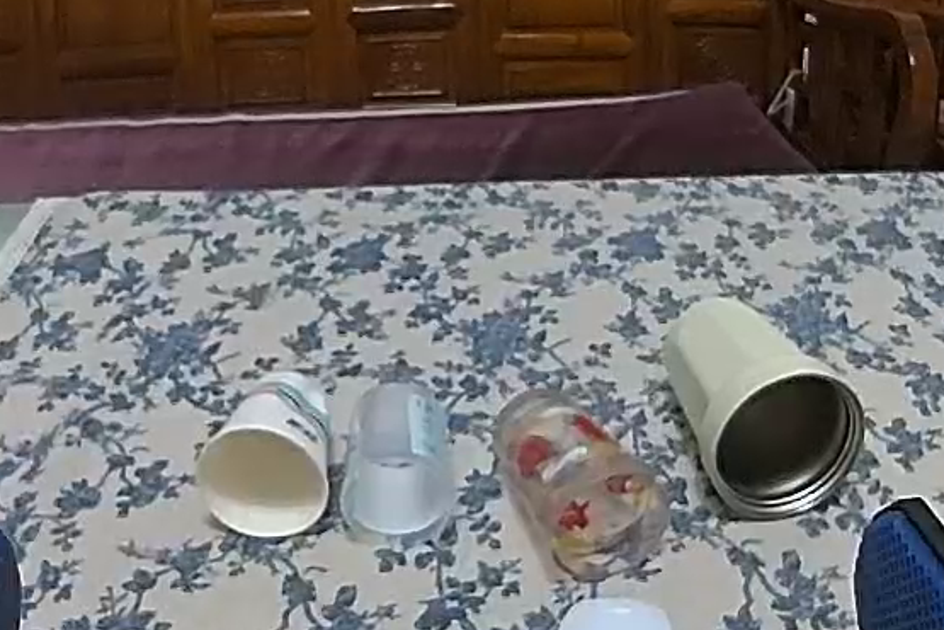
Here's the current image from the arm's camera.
### With pixel x increasing to the right, is the image centre's x minus the white paper cup located at (267, 460)'s x-coordinate positive or negative? Answer in JSON.
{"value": "positive"}

### Is less or more of the white paper cup located at (267, 460) found on the photo's right half than on its left half? Answer in JSON.
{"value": "less"}

